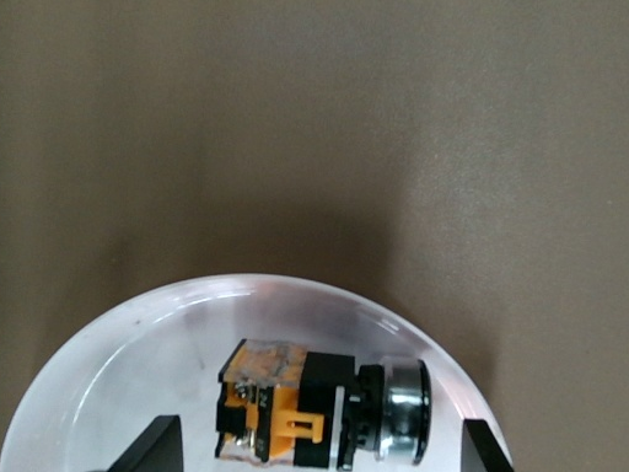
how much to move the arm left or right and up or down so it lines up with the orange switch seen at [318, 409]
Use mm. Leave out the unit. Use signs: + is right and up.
(-1, 18)

